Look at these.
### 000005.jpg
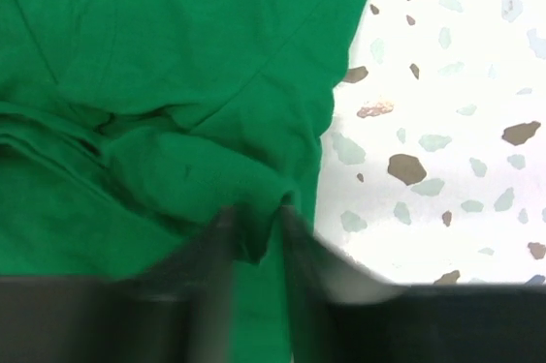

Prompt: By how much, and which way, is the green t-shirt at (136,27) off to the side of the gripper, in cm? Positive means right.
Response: -6.4

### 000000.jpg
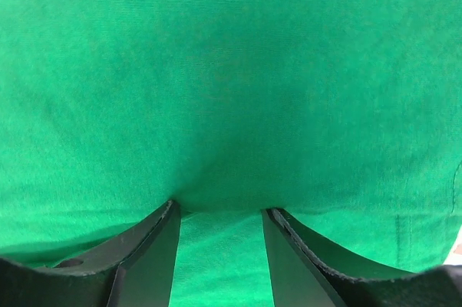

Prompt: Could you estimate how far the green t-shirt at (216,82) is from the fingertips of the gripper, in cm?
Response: 6.3

